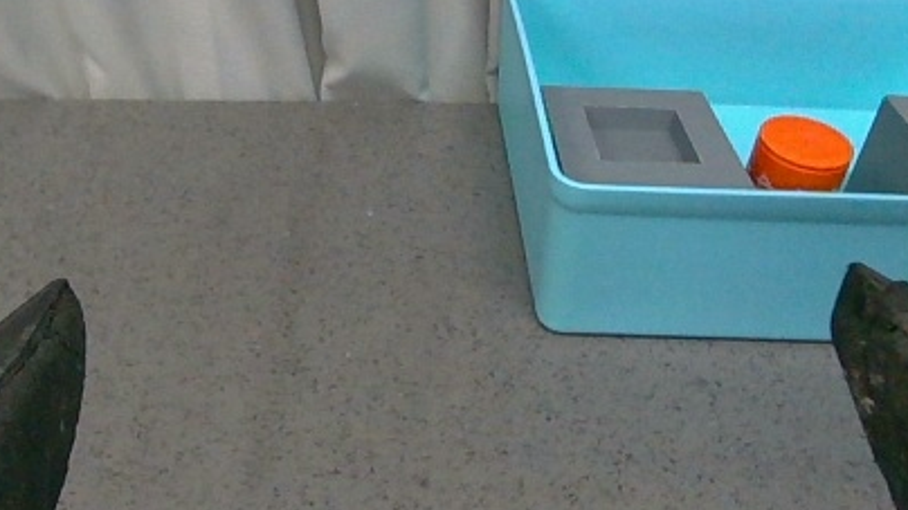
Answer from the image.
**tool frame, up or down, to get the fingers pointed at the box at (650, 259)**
You'd move down.

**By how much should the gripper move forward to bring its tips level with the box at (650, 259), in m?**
It's 0.251 m.

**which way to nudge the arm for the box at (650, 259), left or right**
Right, I think.

